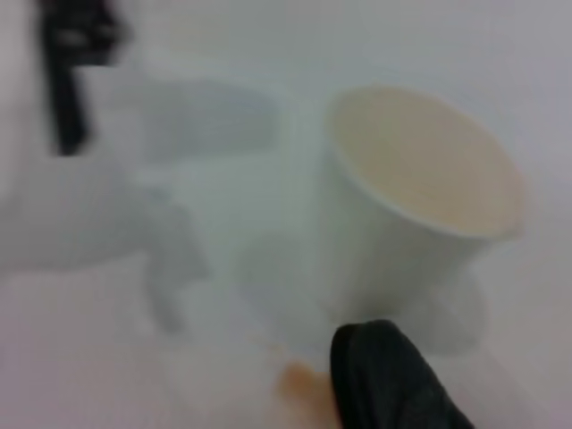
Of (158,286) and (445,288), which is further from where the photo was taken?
(445,288)

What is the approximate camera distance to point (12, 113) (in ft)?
0.900

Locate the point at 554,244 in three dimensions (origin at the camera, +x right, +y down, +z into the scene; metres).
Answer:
(0.149, 0.016, 0.310)

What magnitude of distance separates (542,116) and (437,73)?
8.2 centimetres

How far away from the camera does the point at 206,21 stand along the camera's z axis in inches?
14.49

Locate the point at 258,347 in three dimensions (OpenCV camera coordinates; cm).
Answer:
(-1.4, 5.5, 22.5)

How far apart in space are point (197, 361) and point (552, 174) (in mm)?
261

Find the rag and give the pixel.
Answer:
[384, 384]

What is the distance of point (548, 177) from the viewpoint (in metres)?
0.350

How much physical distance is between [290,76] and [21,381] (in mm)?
237

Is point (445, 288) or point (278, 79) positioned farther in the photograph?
point (278, 79)

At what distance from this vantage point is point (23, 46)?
307 mm

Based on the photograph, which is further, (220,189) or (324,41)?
(324,41)

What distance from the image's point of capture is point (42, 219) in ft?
0.786

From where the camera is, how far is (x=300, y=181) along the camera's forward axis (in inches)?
11.53

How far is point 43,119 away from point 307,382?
0.607 ft

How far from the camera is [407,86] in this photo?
0.378 meters

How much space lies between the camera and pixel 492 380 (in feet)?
0.797
